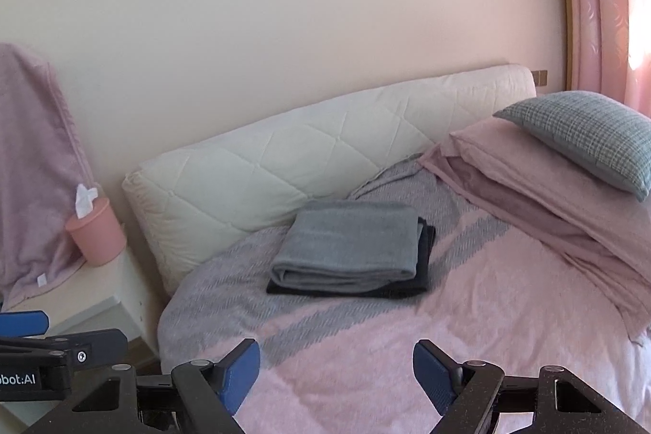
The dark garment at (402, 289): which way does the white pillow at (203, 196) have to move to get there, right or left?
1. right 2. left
1
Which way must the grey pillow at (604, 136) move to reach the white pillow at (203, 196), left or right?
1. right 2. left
2
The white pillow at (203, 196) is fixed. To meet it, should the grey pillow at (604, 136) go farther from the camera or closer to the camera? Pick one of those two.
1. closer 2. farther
2
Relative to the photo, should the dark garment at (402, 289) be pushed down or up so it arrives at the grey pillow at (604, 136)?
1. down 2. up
2
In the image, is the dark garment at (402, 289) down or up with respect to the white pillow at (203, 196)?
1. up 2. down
2
